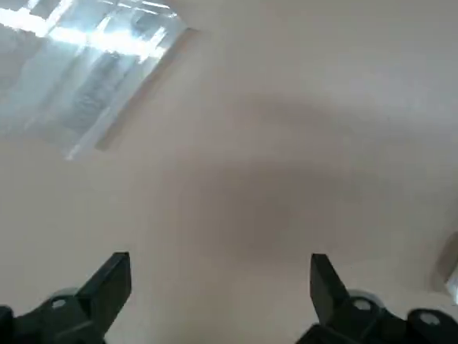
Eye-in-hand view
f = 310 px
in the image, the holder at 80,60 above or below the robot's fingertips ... Above
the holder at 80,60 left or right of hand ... Left
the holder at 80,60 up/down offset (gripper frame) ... Up 15.3cm
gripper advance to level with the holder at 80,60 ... 28.3cm
